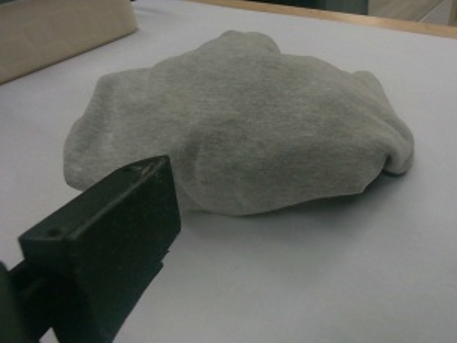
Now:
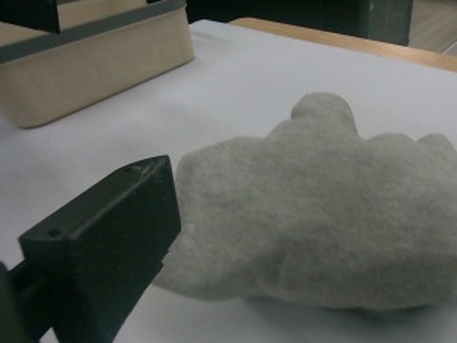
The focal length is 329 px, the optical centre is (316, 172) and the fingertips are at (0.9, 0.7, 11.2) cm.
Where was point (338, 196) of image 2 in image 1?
[246, 94]
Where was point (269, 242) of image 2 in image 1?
[181, 136]
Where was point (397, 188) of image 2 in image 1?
[303, 88]
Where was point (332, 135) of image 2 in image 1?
[243, 46]
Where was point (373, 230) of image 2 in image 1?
[279, 122]
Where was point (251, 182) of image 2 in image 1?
[166, 89]
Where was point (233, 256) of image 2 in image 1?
[149, 153]
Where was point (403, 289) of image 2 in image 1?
[311, 177]
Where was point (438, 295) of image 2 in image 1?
[346, 184]
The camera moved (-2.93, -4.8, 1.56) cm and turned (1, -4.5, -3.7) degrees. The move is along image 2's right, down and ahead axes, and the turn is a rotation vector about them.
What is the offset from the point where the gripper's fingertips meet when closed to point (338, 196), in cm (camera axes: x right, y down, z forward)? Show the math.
In image 1: (246, 94)
Lens distortion: small
Corrected for the turn = (246, 94) rotated by (-1, 4.5, 3.7) degrees = (278, 98)
Disparity in y = 98 - 196 = -98 px
Pixels from centre = 98 - 172 = -74 px
Depth = (focal length · move down - pixels from centre · move ahead) / disparity = (329 · (-4.8) - (-74) · 1.56) / (-98) = (-1579.2 - (-115.44)) / (-98) = -1463.76 / (-98) = 14.9 cm
Right of the camera = (x - centre x) · depth / focal length = (338 - 316) · 14.9 / 329 = 1.0 cm
Down from the camera = (y - centre y) · depth / focal length = (196 - 172) · 14.9 / 329 = 1.1 cm
Offset = (right, down, depth) - fingertips = (1.0, 1.1, 14.9) - (0.9, 0.7, 11.2) = (0.1, 0.4, 3.7) cm
Between the fingers? no
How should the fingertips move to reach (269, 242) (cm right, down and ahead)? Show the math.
In image 1: (181, 136)
Lens distortion: small
Corrected for the turn = (181, 136) rotated by (-1, 4.5, 3.7) degrees = (213, 135)
Disparity in y = 135 - 242 = -107 px
Pixels from centre = 135 - 172 = -37 px
Depth = (focal length · move down - pixels from centre · move ahead) / disparity = (329 · (-4.8) - (-37) · 1.56) / (-107) = (-1579.2 - (-57.72)) / (-107) = -1521.48 / (-107) = 14.2 cm
Right of the camera = (x - centre x) · depth / focal length = (269 - 316) · 14.2 / 329 = -2.0 cm
Down from the camera = (y - centre y) · depth / focal length = (242 - 172) · 14.2 / 329 = 3.0 cm
Offset = (right, down, depth) - fingertips = (-2.0, 3.0, 14.2) - (0.9, 0.7, 11.2) = (-2.9, 2.3, 3.0) cm
Between the fingers? no
